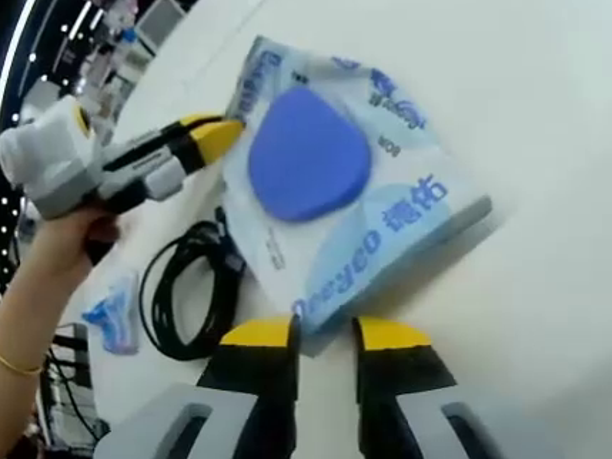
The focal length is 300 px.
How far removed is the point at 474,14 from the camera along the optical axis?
120 millimetres

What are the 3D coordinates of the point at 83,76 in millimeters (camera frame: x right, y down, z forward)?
(-2546, -1576, 2370)

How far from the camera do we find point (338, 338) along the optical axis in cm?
13.7

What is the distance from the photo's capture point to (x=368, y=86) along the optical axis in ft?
0.495

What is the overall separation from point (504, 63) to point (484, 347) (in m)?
0.129

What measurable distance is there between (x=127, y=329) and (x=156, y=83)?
596 mm

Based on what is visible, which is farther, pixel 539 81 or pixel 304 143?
pixel 304 143

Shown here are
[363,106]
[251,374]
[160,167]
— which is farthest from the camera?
[160,167]

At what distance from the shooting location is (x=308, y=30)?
22.3 centimetres

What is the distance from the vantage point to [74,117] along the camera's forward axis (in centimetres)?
15.3

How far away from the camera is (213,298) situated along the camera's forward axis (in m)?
0.180

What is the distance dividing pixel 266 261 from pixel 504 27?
0.184 metres

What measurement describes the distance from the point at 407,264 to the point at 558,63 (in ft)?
0.390

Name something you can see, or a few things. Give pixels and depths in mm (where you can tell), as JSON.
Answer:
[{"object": "table", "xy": [574, 63]}, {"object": "coiled black cable", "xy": [189, 292]}, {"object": "small blue packet", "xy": [116, 321], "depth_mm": 292}]

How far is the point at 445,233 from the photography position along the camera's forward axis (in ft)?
0.336

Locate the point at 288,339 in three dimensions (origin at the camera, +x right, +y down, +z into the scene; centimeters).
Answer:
(-0.6, 3.7, 9.6)

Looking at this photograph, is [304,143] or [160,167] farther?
[160,167]

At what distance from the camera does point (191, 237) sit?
0.233 meters
